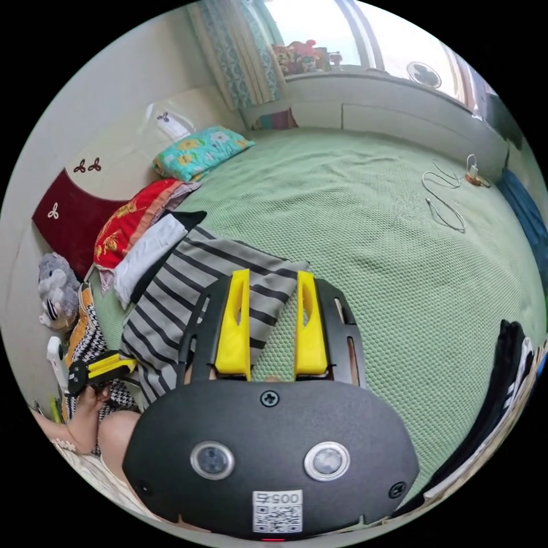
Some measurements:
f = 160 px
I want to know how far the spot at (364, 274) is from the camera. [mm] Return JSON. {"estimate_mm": 210}
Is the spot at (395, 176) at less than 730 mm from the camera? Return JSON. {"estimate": true}
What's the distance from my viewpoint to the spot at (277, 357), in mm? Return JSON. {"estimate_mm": 188}
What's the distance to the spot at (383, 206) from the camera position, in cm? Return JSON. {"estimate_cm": 27.6}
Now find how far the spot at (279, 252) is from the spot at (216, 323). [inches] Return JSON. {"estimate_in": 8.1}
